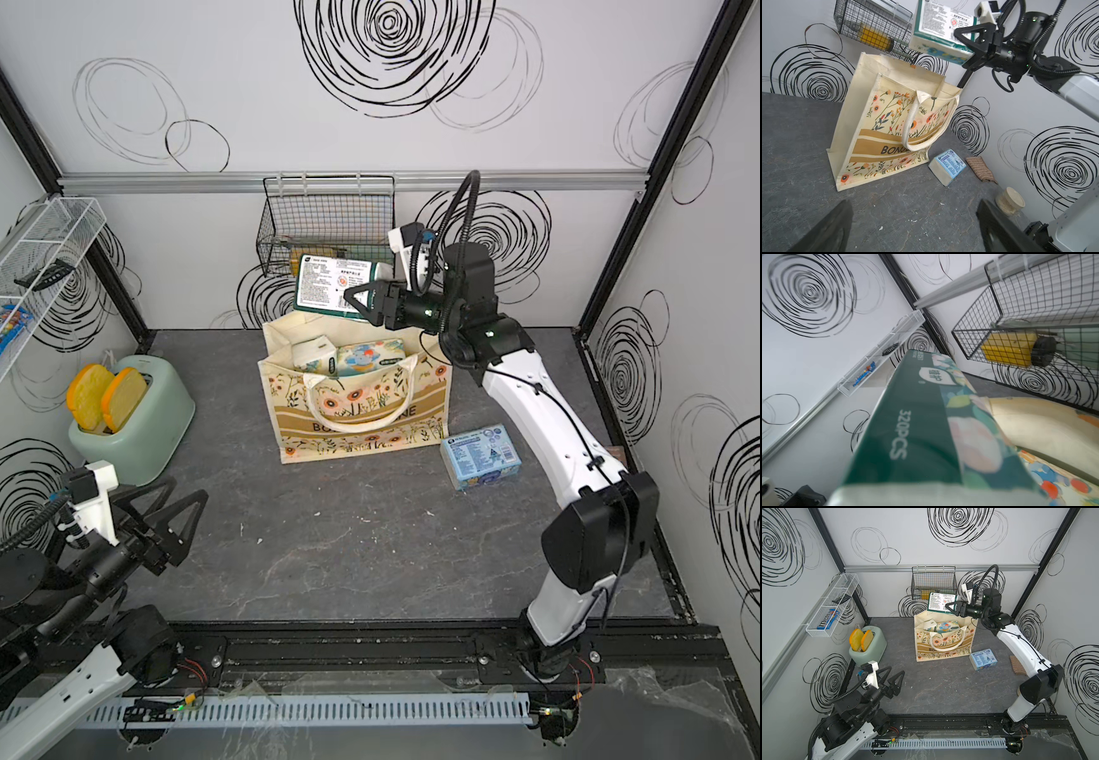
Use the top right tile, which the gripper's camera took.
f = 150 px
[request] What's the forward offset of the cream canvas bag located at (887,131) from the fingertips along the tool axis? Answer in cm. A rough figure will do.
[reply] 25 centimeters
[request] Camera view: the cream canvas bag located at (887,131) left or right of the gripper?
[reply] left
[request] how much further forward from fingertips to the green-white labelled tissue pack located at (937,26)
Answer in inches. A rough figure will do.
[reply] 12 inches
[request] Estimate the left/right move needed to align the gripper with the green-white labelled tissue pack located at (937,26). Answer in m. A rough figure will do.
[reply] right: 0.05 meters
